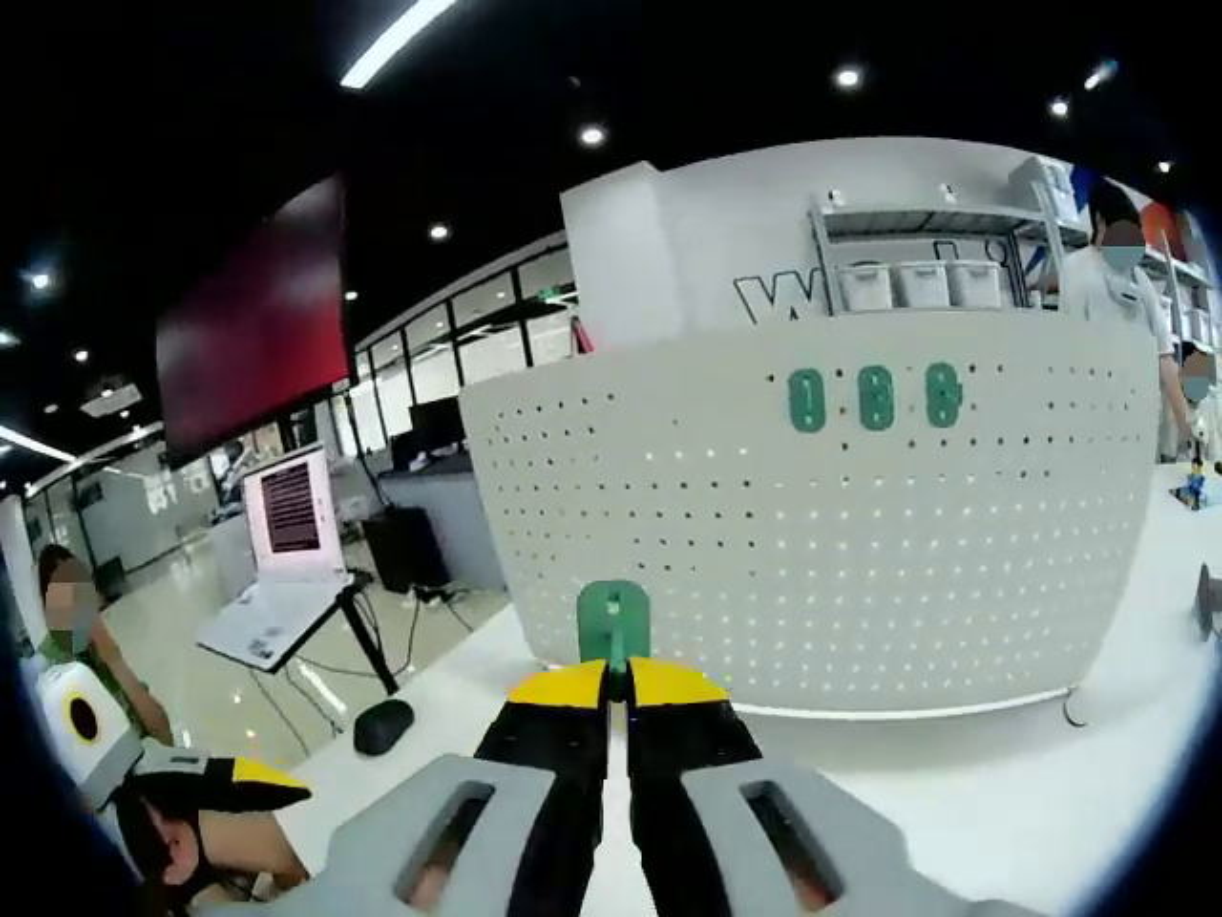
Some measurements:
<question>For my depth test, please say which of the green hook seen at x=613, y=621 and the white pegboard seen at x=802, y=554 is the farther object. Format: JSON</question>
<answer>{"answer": "white pegboard"}</answer>
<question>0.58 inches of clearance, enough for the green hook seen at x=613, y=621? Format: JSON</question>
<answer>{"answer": false}</answer>
